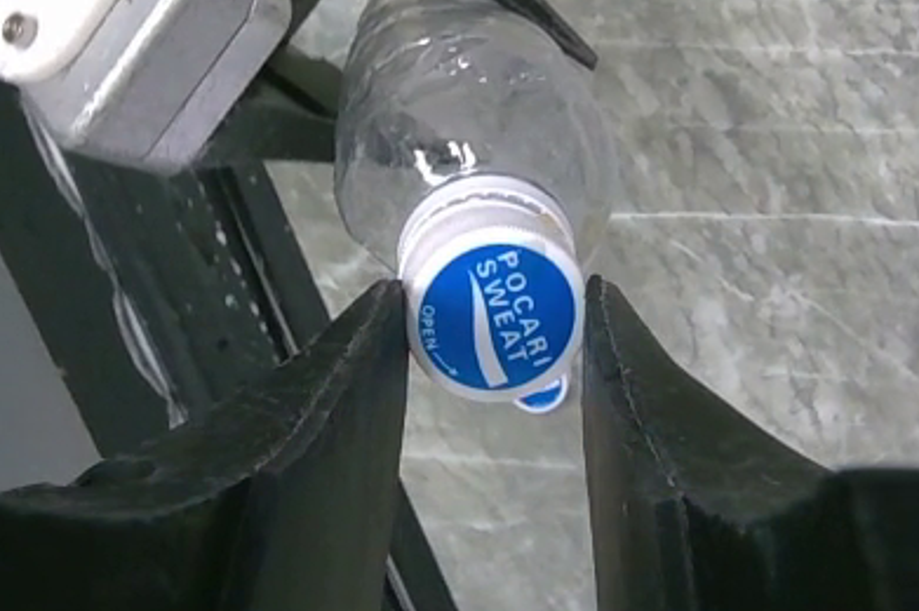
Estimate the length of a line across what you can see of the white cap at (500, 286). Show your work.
Physical size ~ 2.7 cm
Edges: (410, 301), (582, 274)
Size in pixels = sqrt((582 - 410)**2 + (301 - 274)**2) = 174 px
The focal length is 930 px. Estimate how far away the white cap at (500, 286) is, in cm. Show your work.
Depth = focal length * physical size / size in pixels = 930 * 2.7 / 174 = 14.4 cm
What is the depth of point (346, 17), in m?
0.427
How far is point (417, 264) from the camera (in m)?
0.145
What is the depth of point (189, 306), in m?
0.462
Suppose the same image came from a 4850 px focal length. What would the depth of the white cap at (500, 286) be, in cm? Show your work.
Depth = focal length * physical size / size in pixels = 4850 * 2.7 / 174 = 75.3 cm
